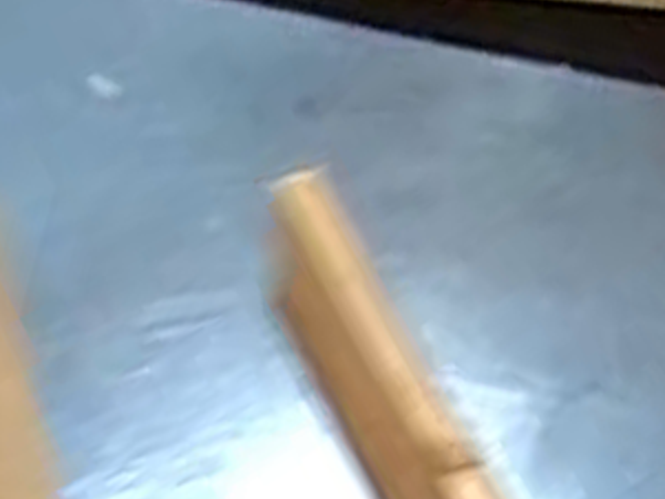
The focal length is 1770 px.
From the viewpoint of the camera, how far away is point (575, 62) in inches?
28.19

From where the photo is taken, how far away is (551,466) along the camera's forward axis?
0.630 m

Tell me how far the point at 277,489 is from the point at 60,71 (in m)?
0.191

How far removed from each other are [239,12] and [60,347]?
158 millimetres

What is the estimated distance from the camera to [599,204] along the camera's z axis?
0.689 m

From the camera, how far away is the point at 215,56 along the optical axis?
70.0 centimetres

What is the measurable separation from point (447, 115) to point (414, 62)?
0.027m

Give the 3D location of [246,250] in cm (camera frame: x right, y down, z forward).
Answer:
(-3.2, 0.1, 66.0)

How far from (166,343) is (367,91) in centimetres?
13.0

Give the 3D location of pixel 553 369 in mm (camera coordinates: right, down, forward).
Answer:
(82, 45, 654)

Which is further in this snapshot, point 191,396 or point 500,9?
point 500,9

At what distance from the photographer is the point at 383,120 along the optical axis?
0.688 m

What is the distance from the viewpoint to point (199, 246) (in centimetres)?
66.2

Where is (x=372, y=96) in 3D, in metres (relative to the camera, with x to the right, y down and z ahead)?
(0.016, -0.060, 0.694)

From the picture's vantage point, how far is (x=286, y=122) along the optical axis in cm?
68.6

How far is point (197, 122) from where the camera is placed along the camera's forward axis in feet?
2.256

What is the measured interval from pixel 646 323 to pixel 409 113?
123 millimetres

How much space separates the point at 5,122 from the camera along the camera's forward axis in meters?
0.688

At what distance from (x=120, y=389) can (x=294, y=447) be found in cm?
6.5
